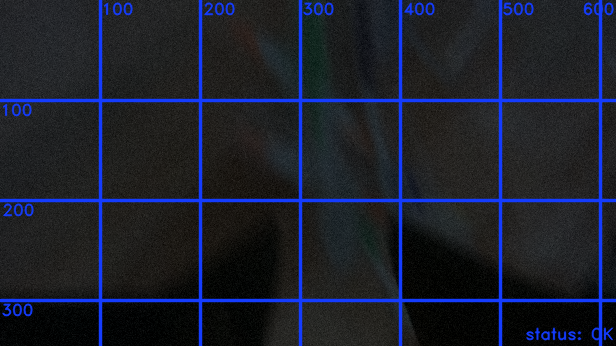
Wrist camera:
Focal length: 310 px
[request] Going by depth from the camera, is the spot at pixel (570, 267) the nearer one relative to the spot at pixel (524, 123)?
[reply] No.
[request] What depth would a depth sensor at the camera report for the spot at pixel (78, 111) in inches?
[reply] 4.2
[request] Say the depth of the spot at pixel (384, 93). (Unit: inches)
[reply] 6.7
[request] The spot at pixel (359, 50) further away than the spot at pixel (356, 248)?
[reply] No.
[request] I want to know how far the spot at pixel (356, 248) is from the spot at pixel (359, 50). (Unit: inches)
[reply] 4.1
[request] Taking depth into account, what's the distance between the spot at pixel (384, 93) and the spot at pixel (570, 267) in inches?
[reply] 12.9
